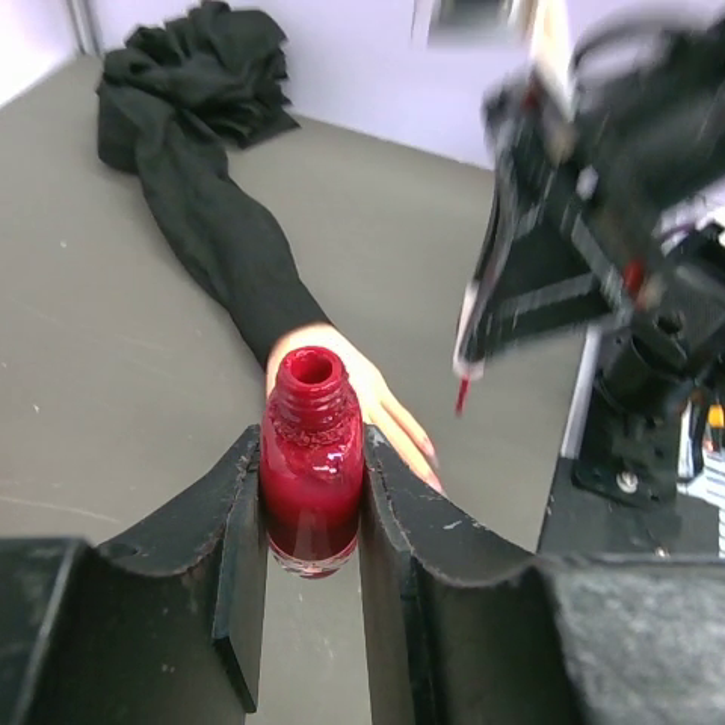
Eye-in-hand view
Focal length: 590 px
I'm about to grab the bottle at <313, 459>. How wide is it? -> The breadth of the bottle at <313, 459> is about 1.9cm.
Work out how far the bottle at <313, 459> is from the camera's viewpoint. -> The range from the camera to the bottle at <313, 459> is 10.2cm.
